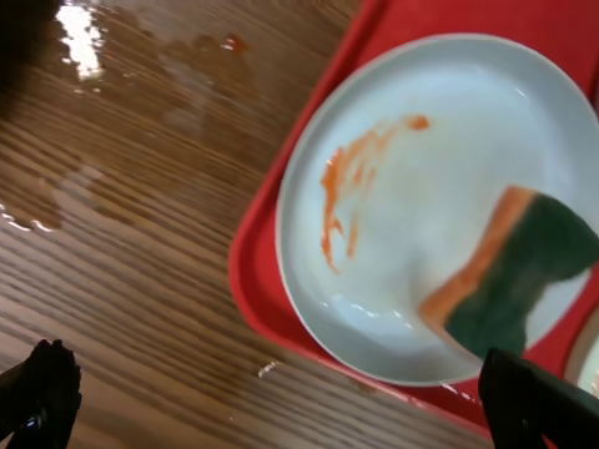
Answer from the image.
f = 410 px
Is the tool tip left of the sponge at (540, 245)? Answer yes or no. yes
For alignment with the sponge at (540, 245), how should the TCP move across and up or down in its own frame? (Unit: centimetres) right 13.5cm / down 2.8cm
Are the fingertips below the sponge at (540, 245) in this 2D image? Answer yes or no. yes
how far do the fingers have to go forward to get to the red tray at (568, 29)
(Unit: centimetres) 17.2cm
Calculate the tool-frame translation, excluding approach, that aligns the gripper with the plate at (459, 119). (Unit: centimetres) right 9.8cm / up 2.8cm
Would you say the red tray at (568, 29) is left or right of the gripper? right
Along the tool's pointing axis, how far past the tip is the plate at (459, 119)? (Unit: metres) 0.150m
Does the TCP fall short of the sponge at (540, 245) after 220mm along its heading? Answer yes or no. no
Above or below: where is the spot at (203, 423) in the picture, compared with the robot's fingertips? below
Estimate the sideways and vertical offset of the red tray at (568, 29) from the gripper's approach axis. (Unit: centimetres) right 15.8cm / up 7.2cm
